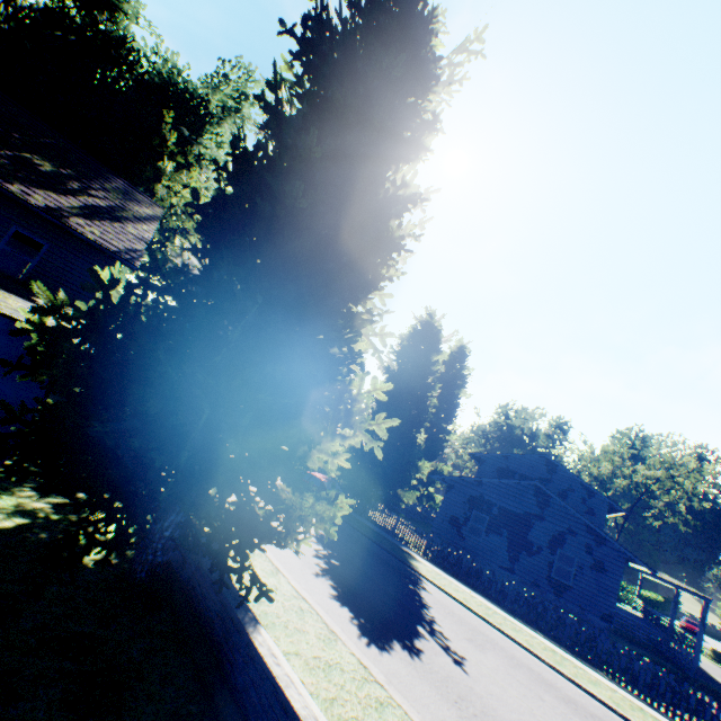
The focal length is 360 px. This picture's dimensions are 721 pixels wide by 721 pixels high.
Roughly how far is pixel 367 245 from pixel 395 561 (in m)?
15.3

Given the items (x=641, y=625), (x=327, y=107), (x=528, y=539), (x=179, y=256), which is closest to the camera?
(x=179, y=256)

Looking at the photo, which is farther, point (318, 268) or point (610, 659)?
point (610, 659)

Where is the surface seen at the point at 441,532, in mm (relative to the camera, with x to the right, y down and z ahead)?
(5317, 11341, 23797)

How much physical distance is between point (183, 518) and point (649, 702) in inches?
676

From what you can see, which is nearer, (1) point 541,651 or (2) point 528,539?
(1) point 541,651

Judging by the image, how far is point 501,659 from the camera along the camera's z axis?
35.7 feet

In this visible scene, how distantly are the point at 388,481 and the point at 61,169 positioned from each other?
23.1 meters

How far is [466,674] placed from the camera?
898 centimetres

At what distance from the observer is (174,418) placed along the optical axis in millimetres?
5629

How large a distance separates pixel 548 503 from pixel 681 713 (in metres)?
10.5

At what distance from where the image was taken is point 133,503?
5926 millimetres

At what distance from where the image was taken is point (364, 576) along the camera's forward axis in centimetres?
1286

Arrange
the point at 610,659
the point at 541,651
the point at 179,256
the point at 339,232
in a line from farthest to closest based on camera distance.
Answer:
the point at 610,659 → the point at 541,651 → the point at 179,256 → the point at 339,232

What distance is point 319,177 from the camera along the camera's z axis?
24.1 ft

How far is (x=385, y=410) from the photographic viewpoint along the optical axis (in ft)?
86.5

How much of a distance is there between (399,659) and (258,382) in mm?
7120

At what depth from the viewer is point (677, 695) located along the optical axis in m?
12.3

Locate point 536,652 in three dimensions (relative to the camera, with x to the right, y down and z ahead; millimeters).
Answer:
(6132, 10168, 12539)

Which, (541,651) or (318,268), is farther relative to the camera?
(541,651)

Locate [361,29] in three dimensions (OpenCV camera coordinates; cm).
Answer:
(1, -821, 895)

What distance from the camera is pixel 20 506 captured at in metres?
7.64

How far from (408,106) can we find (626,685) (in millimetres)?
20206
